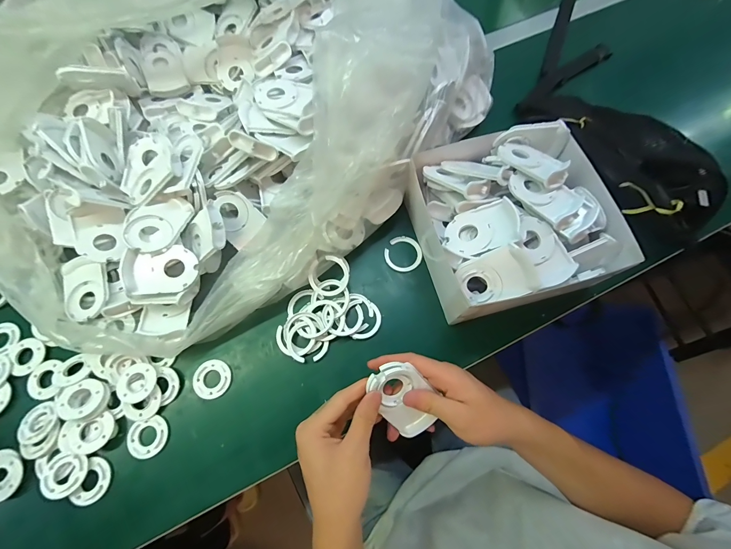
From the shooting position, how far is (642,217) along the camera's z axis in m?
0.410

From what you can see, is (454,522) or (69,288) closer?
(454,522)

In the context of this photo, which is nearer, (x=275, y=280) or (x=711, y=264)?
(x=275, y=280)

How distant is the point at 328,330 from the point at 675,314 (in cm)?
136.8

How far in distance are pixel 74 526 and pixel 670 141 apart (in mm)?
887

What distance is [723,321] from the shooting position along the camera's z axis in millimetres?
1141

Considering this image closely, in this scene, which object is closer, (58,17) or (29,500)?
(29,500)

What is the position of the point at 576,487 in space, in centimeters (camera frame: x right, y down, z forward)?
(20.2, 20.4, 30.8)

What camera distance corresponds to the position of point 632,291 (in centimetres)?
118.8

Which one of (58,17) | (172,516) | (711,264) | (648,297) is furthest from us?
(648,297)

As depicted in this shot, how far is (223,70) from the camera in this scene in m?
0.510

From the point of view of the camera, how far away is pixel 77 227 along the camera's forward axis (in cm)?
39.9

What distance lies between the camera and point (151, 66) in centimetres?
50.8

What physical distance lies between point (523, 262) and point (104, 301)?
0.499 metres

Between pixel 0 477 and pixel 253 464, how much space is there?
0.906 ft

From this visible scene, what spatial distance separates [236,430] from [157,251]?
0.234m

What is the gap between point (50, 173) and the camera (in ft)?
1.294

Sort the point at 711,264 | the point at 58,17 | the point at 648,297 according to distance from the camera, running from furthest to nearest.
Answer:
the point at 648,297
the point at 711,264
the point at 58,17

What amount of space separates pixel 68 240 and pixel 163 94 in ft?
0.909

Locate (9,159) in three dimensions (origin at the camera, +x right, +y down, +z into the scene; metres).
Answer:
(-0.469, -0.151, 0.423)

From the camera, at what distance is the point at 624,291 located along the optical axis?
3.942 feet

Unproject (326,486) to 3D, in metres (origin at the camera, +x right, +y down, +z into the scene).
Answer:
(-0.032, 0.176, 0.266)

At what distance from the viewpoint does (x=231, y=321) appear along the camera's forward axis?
386 mm
